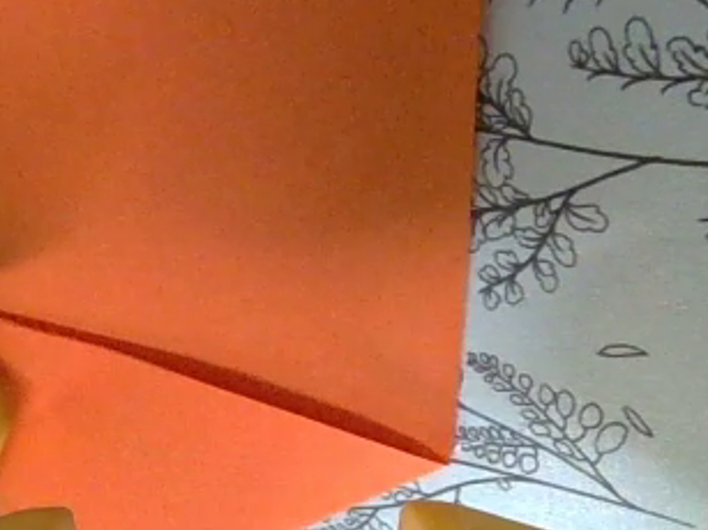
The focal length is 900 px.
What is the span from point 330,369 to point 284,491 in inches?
1.00

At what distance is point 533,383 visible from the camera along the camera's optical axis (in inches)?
4.25

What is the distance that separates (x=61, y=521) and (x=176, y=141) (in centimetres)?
5.3

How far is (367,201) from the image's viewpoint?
0.358ft

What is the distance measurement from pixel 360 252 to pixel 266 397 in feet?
0.095

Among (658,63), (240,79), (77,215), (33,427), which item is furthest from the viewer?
(33,427)

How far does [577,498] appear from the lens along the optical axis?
0.110m

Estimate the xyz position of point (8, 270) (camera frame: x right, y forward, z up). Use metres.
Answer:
(-0.057, 0.144, -0.001)

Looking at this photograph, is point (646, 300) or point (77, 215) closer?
point (646, 300)

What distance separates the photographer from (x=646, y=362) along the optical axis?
99mm

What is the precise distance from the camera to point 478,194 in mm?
103

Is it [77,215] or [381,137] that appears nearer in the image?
[381,137]

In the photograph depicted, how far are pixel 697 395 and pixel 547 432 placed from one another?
0.059ft

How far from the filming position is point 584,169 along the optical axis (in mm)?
96

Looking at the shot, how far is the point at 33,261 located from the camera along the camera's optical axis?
0.460ft

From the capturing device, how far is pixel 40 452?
158 mm

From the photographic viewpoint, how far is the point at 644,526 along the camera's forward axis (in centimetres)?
10.6

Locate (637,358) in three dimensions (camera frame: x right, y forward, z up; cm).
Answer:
(2.9, 9.9, -1.0)

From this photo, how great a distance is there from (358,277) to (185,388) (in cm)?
3.7

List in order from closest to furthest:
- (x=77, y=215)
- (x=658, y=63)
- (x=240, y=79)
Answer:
(x=658, y=63)
(x=240, y=79)
(x=77, y=215)

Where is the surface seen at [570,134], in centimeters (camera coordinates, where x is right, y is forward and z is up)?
(2.2, 9.5, 1.3)

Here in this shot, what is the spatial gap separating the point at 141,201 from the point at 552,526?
6.7 centimetres

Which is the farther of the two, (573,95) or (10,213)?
(10,213)
